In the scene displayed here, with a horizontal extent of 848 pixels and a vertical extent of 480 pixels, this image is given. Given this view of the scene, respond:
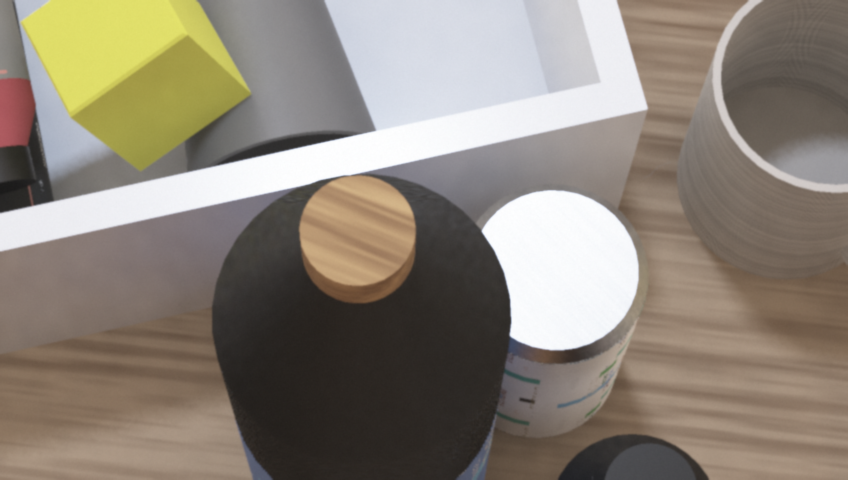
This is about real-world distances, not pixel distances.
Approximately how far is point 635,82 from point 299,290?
9.23 inches

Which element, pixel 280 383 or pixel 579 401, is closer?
pixel 280 383

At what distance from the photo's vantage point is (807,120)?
2.965 feet

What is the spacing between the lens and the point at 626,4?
92.3cm

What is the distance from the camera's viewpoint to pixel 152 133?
0.813 m

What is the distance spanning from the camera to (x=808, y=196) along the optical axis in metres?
0.792

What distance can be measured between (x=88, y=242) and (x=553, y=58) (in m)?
0.213

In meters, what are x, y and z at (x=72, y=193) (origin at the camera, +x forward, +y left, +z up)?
(0.891, 0.144, 0.019)

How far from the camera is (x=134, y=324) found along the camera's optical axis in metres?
0.877

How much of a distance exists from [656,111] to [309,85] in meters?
0.162

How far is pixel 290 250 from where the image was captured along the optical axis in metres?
0.595

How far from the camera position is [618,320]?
2.470ft

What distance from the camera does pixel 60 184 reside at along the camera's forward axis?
89.2 centimetres

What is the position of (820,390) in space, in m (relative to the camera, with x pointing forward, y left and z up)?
(0.872, -0.159, -0.060)

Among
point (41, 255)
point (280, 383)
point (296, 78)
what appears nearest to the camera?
point (280, 383)

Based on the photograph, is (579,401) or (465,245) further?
(579,401)

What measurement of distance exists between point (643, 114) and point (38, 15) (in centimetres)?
22.4

